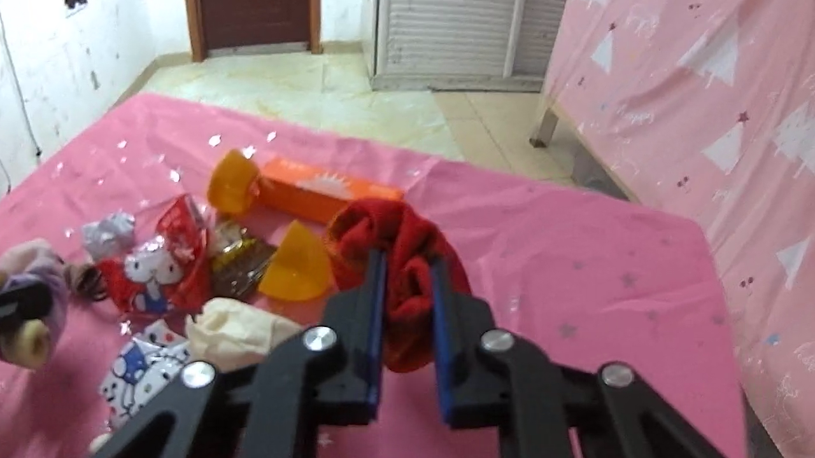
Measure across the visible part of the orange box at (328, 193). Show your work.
Actual size ~ 3.2 cm
Edge pixels: (320, 222), (334, 172)
Apparent size = sqrt((334 - 320)**2 + (222 - 172)**2) = 52 px
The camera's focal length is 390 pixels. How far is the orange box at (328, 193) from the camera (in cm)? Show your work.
Depth = focal length * actual size / apparent size = 390 * 3.2 / 52 = 24.0 cm
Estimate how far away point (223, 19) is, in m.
2.257
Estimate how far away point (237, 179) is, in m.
0.226
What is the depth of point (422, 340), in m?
0.108
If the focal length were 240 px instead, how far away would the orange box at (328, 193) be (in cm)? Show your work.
Depth = focal length * actual size / apparent size = 240 * 3.2 / 52 = 14.8 cm
